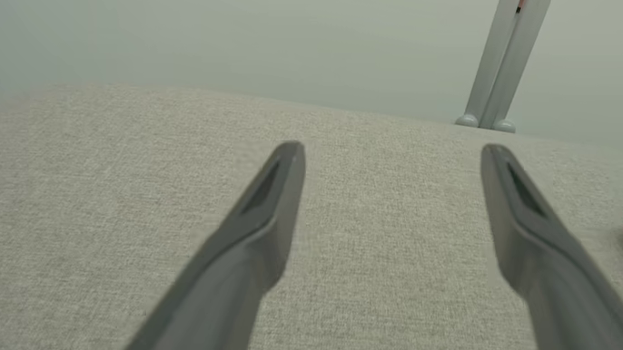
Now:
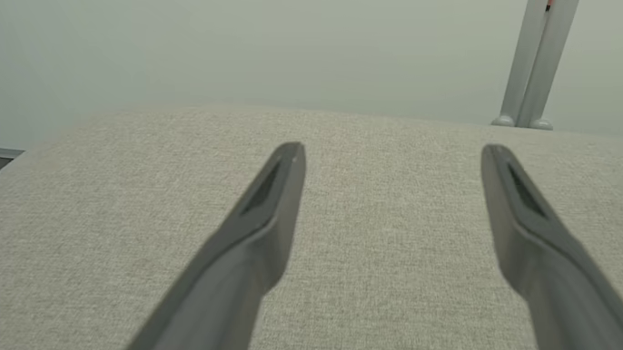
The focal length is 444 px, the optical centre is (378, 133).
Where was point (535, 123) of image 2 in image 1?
[498, 124]
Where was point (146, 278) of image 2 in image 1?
[61, 281]
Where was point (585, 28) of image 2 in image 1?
[553, 32]
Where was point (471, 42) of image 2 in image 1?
[440, 37]
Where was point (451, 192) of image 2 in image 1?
[410, 195]
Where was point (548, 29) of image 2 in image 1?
[518, 30]
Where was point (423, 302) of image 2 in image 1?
[372, 316]
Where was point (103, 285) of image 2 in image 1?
[10, 286]
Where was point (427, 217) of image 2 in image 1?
[382, 221]
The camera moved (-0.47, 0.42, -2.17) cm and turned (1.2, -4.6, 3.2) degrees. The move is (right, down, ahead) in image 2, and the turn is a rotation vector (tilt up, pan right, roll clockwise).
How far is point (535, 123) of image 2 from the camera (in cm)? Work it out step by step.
In image 1: (498, 124)
Lens distortion: small
With the camera's turn undone = (498, 124) rotated by (-1.2, 4.6, -3.2) degrees = (537, 125)
Parallax in x = 537 - 535 = 2 px, too small to triangulate
Estimated depth ≈ 77.9 cm
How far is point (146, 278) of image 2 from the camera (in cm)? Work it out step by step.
In image 1: (61, 281)
Lens distortion: too large to triangulate
Estimated depth ≈ 24.5 cm
